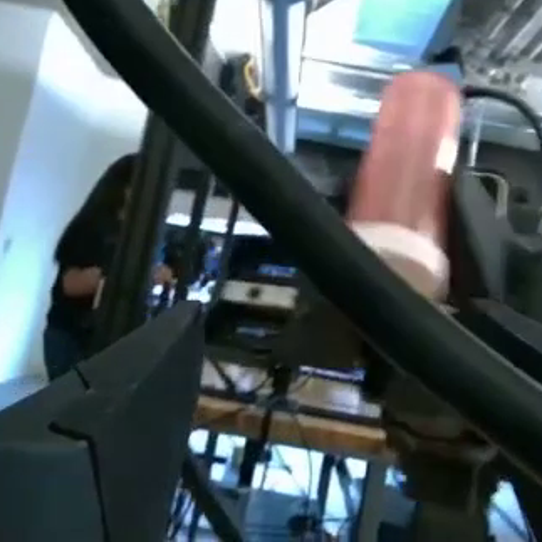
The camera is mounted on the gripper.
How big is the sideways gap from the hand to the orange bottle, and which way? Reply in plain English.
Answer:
Looks like 0.5 inches right.
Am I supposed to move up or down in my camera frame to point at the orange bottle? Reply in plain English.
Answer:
Looks like up.
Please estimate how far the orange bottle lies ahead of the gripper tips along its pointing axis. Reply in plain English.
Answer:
Estimated 1.2 inches.
